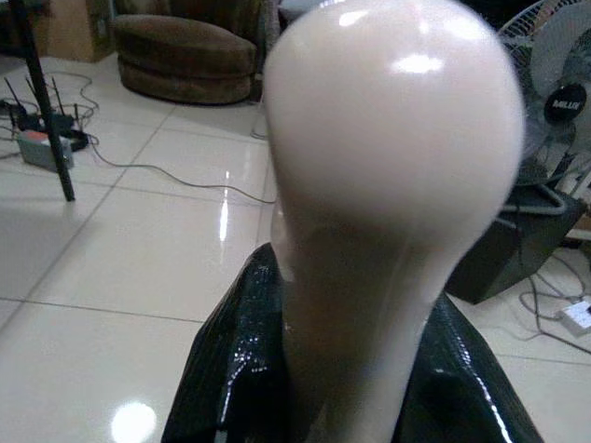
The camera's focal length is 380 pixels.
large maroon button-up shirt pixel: Not in view
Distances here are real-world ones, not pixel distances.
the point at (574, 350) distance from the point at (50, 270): 139.4 centimetres
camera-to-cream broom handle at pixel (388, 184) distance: 5.7 centimetres
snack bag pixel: Snack bag not visible
